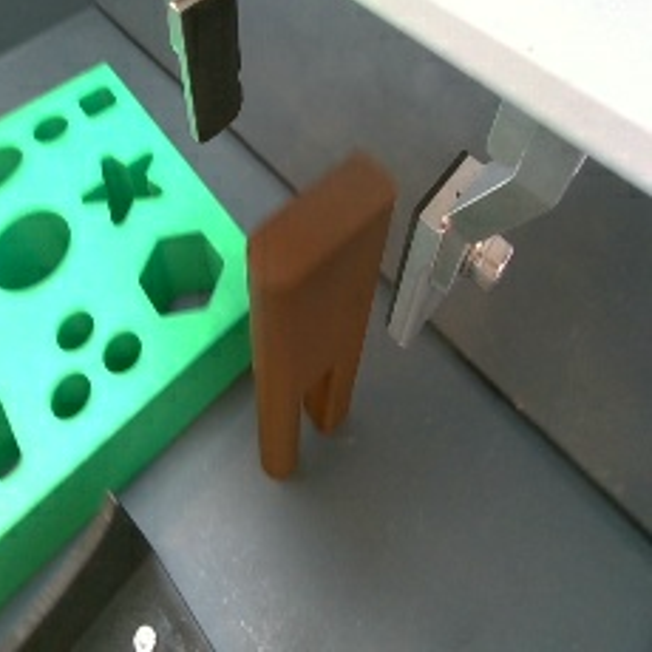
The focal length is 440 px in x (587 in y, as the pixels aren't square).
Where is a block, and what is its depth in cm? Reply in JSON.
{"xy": [316, 262], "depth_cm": 15.4}
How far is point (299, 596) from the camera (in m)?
0.242
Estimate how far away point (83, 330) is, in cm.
27.3
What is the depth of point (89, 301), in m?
0.266
